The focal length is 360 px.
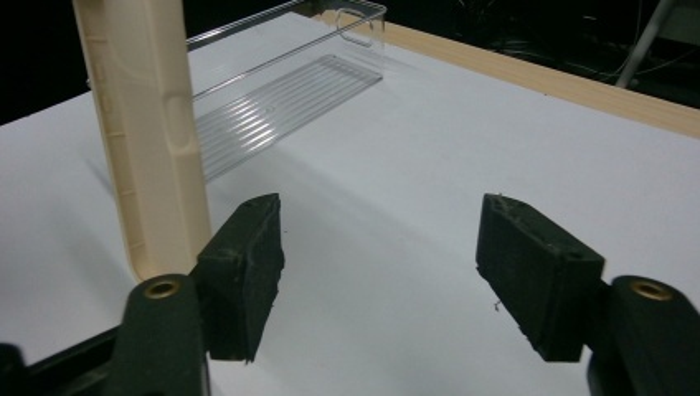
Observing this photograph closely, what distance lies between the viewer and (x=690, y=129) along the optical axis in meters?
0.34

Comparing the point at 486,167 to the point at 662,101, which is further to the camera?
the point at 662,101

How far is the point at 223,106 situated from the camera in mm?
375

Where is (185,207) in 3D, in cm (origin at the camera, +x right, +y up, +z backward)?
(-6.0, -0.4, -13.1)

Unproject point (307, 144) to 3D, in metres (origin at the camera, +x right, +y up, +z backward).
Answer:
(-0.037, 0.048, -0.324)

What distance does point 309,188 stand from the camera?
0.28 meters

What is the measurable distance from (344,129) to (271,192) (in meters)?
0.10

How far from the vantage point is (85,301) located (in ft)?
0.75

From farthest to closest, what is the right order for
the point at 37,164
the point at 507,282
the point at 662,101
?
1. the point at 662,101
2. the point at 37,164
3. the point at 507,282

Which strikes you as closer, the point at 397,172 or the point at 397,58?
the point at 397,172

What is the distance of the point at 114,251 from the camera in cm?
25.4

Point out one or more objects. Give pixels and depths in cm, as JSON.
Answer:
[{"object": "case", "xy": [149, 141], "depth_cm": 14.8}]

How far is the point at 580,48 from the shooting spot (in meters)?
1.54

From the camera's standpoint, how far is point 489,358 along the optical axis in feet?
0.61

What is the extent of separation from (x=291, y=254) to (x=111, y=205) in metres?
0.16

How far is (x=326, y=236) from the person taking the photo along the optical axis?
25.0cm

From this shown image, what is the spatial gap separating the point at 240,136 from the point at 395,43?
279 millimetres

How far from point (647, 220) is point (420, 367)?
18.8 centimetres
